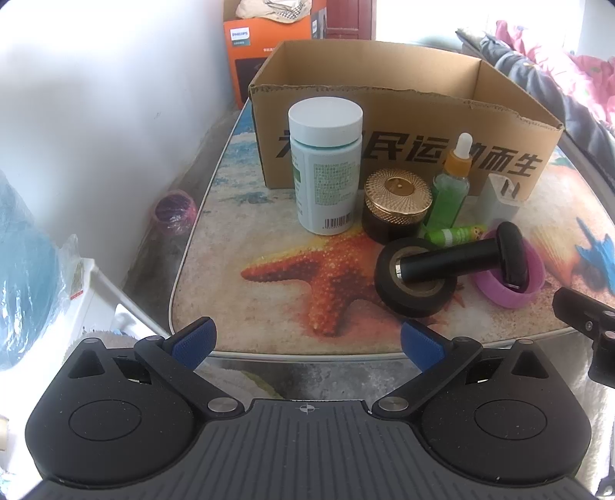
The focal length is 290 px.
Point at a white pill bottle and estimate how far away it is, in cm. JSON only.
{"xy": [325, 127], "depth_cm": 16.0}
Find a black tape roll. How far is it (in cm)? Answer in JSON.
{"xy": [423, 299], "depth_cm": 18.4}
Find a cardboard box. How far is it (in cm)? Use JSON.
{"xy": [417, 96], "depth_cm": 18.3}
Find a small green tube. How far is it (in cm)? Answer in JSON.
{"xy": [451, 237], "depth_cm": 21.6}
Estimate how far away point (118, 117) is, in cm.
63.5
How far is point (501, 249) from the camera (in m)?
0.20
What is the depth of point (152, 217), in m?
0.88
